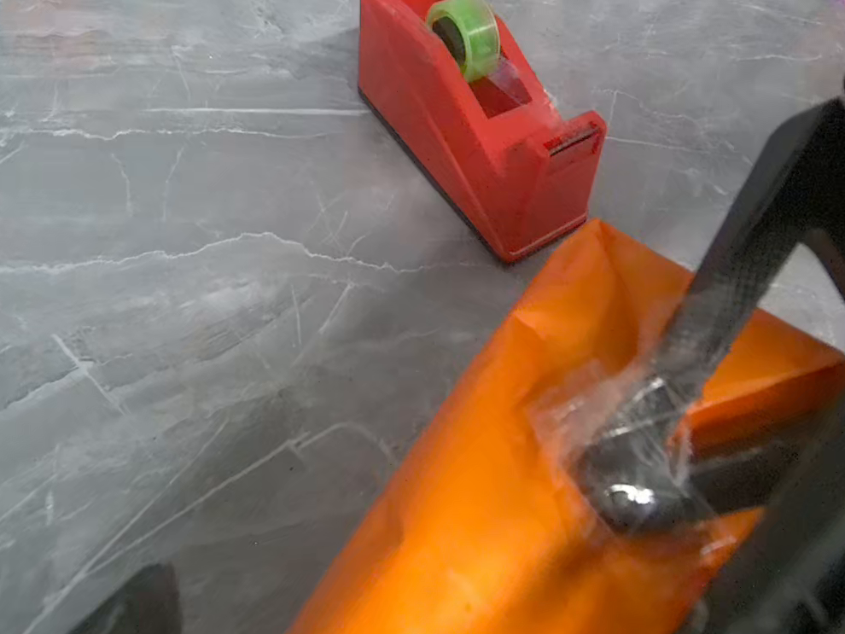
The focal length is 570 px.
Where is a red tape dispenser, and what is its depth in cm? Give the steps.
Position in the image: (449, 83)
Opposite edges: (413, 156), (526, 60)
Span in pixels = sqrt((526 - 413)^2 + (156 - 60)^2) = 148 px
True span ≈ 7.7 cm
Distance = focal length * true span / span in pixels = 570 * 7.7 / 148 = 29.7 cm
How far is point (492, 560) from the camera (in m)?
0.094
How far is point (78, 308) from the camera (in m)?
0.257
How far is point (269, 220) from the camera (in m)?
0.296
